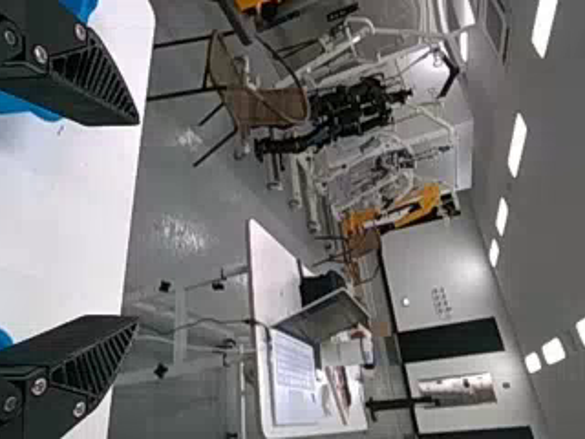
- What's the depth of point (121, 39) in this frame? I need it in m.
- Approximately 0.673 m.
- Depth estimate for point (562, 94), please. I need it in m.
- Approximately 3.762 m.
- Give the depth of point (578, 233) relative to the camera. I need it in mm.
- Approximately 4292 mm.
